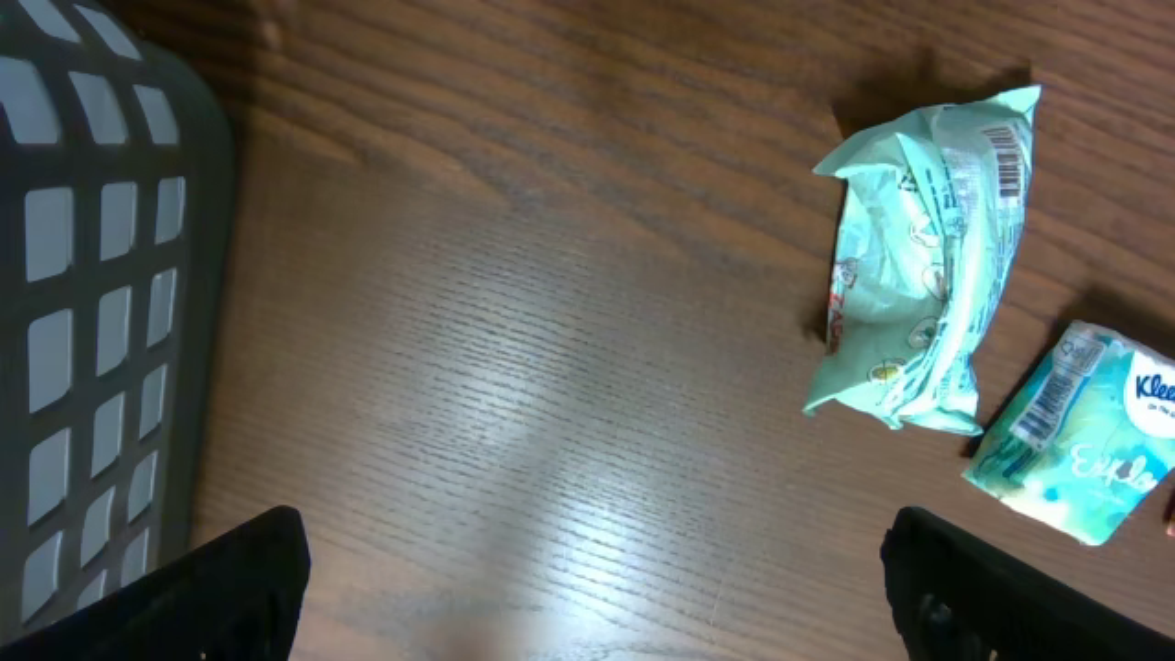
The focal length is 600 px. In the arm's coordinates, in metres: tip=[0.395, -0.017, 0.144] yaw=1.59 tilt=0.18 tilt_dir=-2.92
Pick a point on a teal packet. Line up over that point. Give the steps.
Teal packet: at (937, 168)
Where the gripper would land: (604, 311)
Error right in the picture: about 0.102 m
Error up in the picture: about 0.058 m
Picture right, in the arm's axes = (cos(yaw), sin(yaw)) = (cos(1.59), sin(1.59)) = (-0.019, 1.000)
Picture up, in the arm's axes = (-sin(yaw), cos(yaw)) = (-1.000, -0.019)
Move = error right * picture right + error up * picture up = 0.102 * (-0.019, 1.000) + 0.058 * (-1.000, -0.019) = (-0.060, 0.101) m
Target = tip + move = (0.395, -0.017) + (-0.060, 0.101) = (0.335, 0.084) m
Distance to move = sqrt((-0.060)^2 + 0.101^2) = 0.117 m
Lined up to begin with (within 0.02 m)? 0.117 >= 0.02, so no
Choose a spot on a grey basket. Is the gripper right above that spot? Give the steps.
Grey basket: at (116, 145)
Where the gripper would land: (604, 311)
Error right in the picture: about -0.131 m
Error up in the picture: about 0.063 m
Picture right, in the arm's axes = (cos(yaw), sin(yaw)) = (cos(1.59), sin(1.59)) = (-0.019, 1.000)
Picture up, in the arm's axes = (-sin(yaw), cos(yaw)) = (-1.000, -0.019)
Move = error right * picture right + error up * picture up = -0.131 * (-0.019, 1.000) + 0.063 * (-1.000, -0.019) = (-0.061, -0.132) m
Target = tip + move = (0.395, -0.017) + (-0.061, -0.132) = (0.334, -0.149) m
Distance to move = sqrt((-0.061)^2 + (-0.132)^2) = 0.145 m
Lined up (within 0.02 m)? 0.145 >= 0.02, so no
